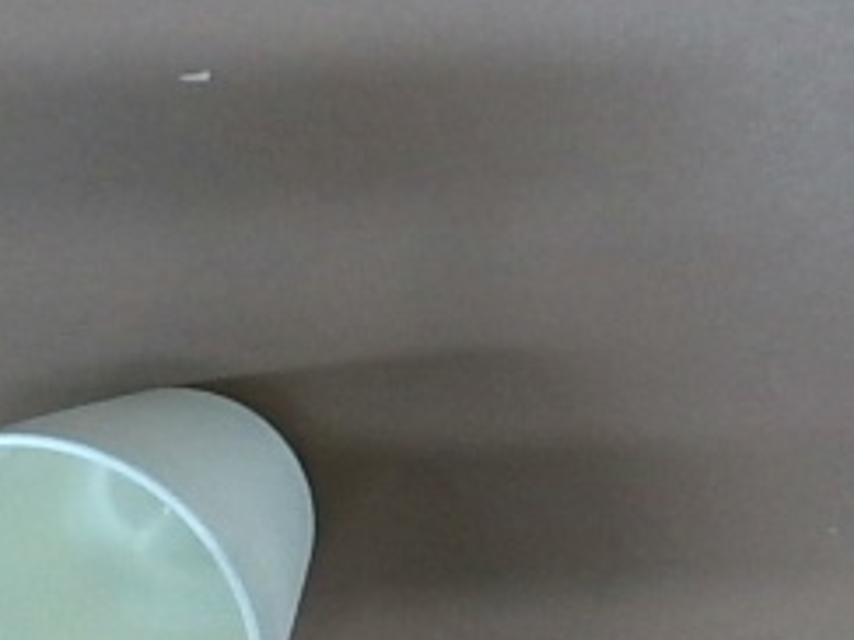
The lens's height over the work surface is eleven inches.
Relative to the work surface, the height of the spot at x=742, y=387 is zero inches.
